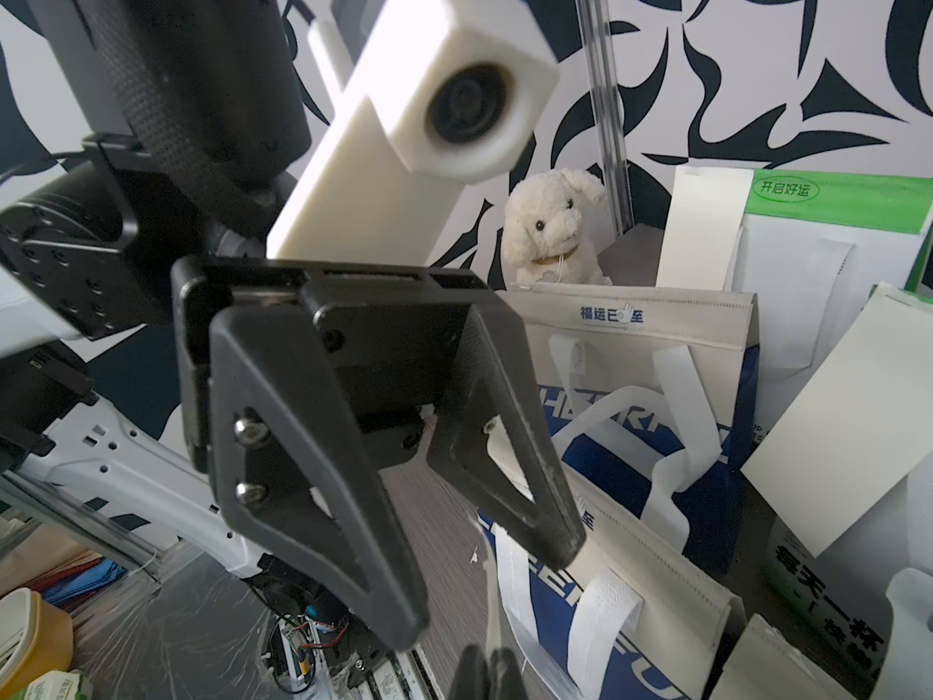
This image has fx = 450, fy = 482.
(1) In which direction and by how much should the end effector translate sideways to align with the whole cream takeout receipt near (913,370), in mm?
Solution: Probably 209 mm to the right.
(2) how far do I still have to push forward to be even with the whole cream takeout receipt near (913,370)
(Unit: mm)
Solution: The whole cream takeout receipt near (913,370) is 156 mm ahead.
